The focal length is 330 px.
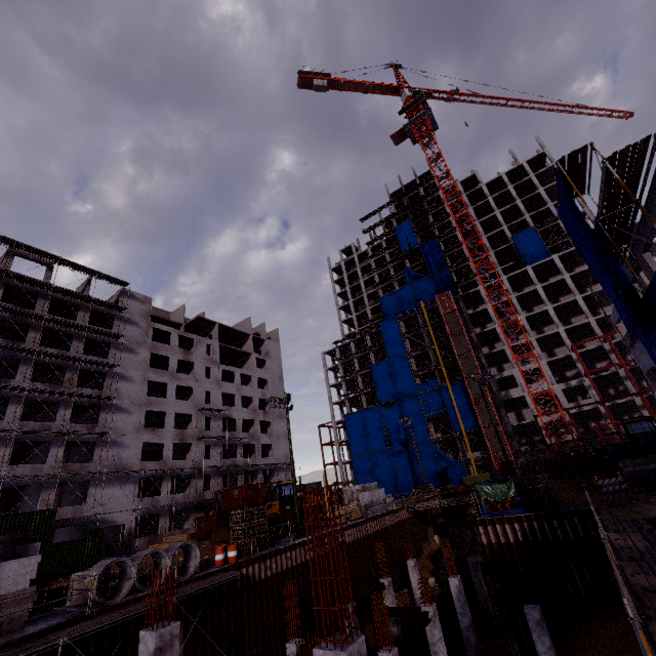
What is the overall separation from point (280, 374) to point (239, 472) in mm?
21206

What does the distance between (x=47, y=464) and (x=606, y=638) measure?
4387 centimetres

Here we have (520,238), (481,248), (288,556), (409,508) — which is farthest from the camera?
(481,248)

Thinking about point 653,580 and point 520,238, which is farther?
point 520,238

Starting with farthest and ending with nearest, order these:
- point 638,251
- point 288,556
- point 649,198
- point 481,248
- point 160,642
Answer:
point 481,248 > point 288,556 > point 638,251 > point 649,198 > point 160,642

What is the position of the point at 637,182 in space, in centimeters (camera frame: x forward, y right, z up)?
(1319, 1243, 583)

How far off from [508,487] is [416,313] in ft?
150

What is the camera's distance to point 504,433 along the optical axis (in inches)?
1955

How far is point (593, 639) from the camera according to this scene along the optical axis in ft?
50.0

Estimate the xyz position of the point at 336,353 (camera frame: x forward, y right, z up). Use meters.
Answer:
(73.94, 1.96, -5.66)

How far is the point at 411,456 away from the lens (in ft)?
185

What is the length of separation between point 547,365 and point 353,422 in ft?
115

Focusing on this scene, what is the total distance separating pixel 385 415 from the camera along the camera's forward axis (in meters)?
60.9

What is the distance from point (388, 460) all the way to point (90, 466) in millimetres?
44054

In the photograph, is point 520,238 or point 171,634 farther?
point 520,238

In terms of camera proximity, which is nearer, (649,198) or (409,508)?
(649,198)

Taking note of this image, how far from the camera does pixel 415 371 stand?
200 feet

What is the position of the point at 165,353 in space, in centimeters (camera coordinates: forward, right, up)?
(4741, -2348, -363)

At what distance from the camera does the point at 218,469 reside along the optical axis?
47406 millimetres

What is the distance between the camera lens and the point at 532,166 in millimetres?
67500

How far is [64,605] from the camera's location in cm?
1598

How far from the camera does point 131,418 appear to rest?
4028 cm

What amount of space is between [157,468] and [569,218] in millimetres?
47140
